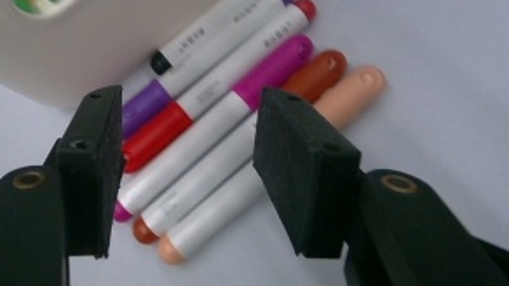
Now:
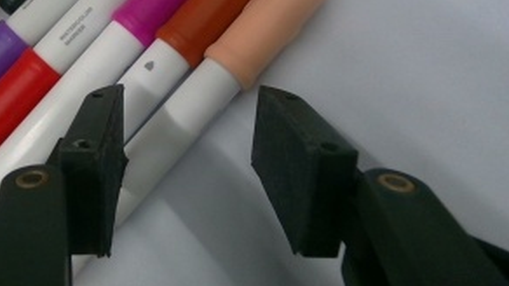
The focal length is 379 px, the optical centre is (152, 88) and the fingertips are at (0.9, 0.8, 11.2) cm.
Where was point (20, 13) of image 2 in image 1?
[167, 76]
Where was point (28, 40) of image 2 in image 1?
[172, 95]
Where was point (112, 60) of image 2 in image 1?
[229, 117]
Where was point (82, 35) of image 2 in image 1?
[211, 98]
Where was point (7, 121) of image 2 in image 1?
[154, 147]
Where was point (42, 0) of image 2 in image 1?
[183, 70]
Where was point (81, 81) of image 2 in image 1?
[206, 128]
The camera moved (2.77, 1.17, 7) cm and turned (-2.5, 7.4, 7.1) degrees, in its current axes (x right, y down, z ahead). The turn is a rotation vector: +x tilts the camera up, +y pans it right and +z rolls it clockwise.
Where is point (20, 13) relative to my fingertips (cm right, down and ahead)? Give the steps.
Match in image 1: (167, 76)
Lens distortion: small
With the camera's turn undone = (167, 76) rotated by (2.5, -7.4, -7.1) degrees = (115, 61)
Disparity in x = 115 - 20 = 95 px
Pixels from centre = 115 - 152 = -37 px
Depth = (focal length * move right - pixels from centre * move ahead) / disparity = (379 * 2.77 - (-37) * 7) / 95 = (1049.83 - (-259)) / 95 = 1308.83 / 95 = 13.8 cm
Right of the camera = (x - centre x) * depth / focal length = (20 - 152) * 13.8 / 379 = -4.8 cm
Down from the camera = (y - centre y) * depth / focal length = (13 - 88) * 13.8 / 379 = -2.7 cm
Offset = (right, down, depth) - fingertips = (-4.8, -2.7, 13.8) - (0.9, 0.8, 11.2) = (-5.7, -3.5, 2.6) cm
Between the fingers? no
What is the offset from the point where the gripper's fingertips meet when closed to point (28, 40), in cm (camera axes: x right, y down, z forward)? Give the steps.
Match in image 1: (172, 95)
Lens distortion: small
With the camera's turn undone = (172, 95) rotated by (2.5, -7.4, -7.1) degrees = (123, 79)
Disparity in x = 123 - 28 = 95 px
Pixels from centre = 123 - 152 = -29 px
Depth = (focal length * move right - pixels from centre * move ahead) / disparity = (379 * 2.77 - (-29) * 7) / 95 = (1049.83 - (-203)) / 95 = 1252.83 / 95 = 13.2 cm
Right of the camera = (x - centre x) * depth / focal length = (28 - 152) * 13.2 / 379 = -4.3 cm
Down from the camera = (y - centre y) * depth / focal length = (40 - 88) * 13.2 / 379 = -1.7 cm
Offset = (right, down, depth) - fingertips = (-4.3, -1.7, 13.2) - (0.9, 0.8, 11.2) = (-5.2, -2.5, 2.0) cm
Between the fingers? no
